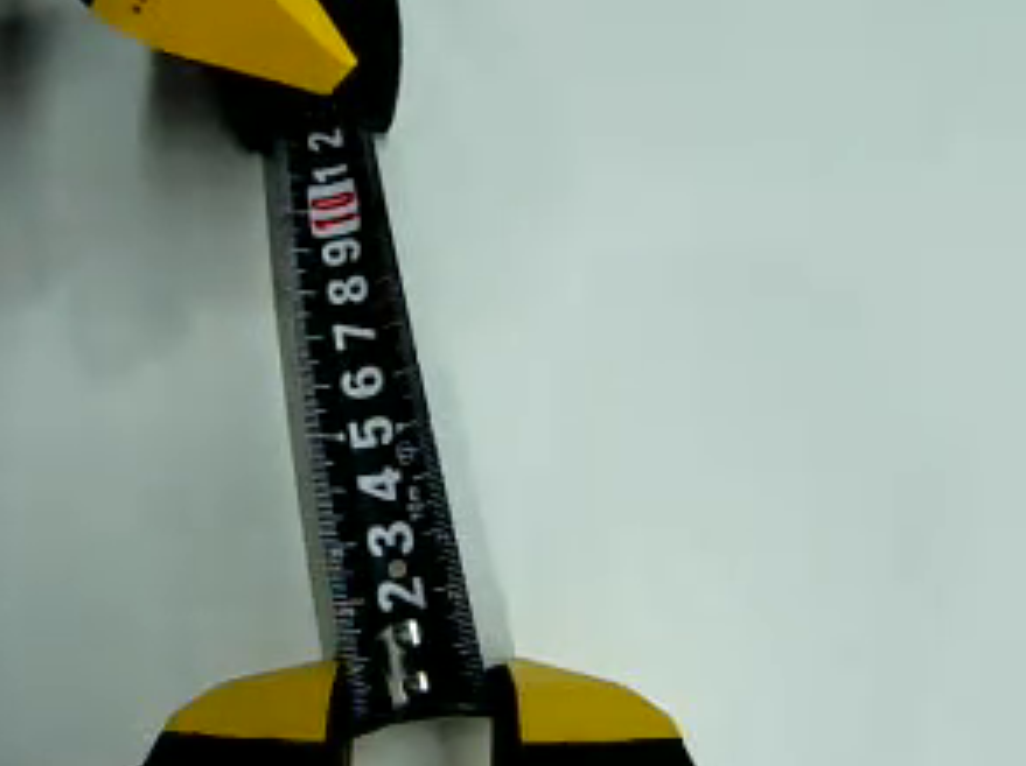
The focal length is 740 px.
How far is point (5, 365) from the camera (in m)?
0.155
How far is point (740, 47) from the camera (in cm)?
19.2
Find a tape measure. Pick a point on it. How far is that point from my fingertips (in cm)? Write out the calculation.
Where the fingertips would meet: pixel (447, 635), depth ~ 12.5 cm
Tape measure: pixel (372, 494), depth ~ 11.6 cm
Forward = object depth - fingertip depth = 11.6 - 12.5 = -0.9 cm
Right of the fingertips ~ -1.2 cm
Down from the fingertips ~ -3.0 cm
Total distance = sqrt(forward**2 + right**2 + down**2) = sqrt((-0.9)**2 + (-1.2)**2 + (-3.0)**2) = 3.4 cm
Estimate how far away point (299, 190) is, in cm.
15.9
